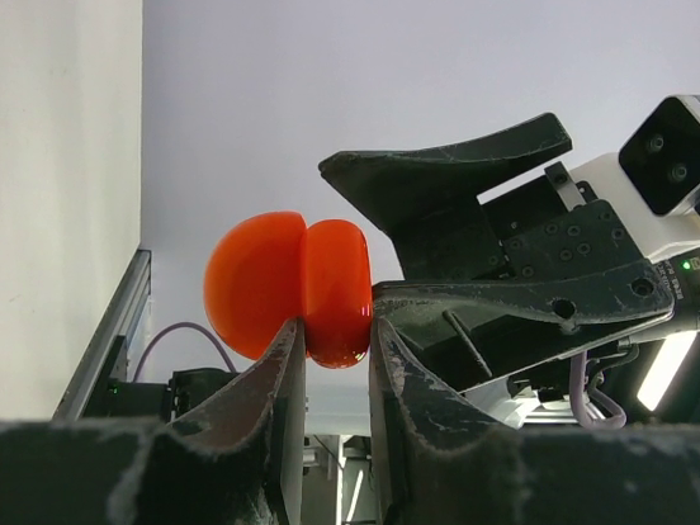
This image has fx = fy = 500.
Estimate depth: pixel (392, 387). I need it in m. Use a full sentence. The distance from the camera to pixel (392, 387) is 0.091 meters.
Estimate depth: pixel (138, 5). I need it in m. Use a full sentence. The distance from the camera to pixel (138, 5) is 0.545 meters.
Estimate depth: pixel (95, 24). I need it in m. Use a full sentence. The distance from the camera to pixel (95, 24) is 0.403 meters.
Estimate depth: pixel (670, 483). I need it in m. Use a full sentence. The distance from the camera to pixel (670, 483) is 0.032 meters.
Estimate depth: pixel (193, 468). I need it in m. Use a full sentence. The distance from the camera to pixel (193, 468) is 0.033 meters.
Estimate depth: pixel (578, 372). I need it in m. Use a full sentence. The distance from the camera to pixel (578, 372) is 0.288 meters.
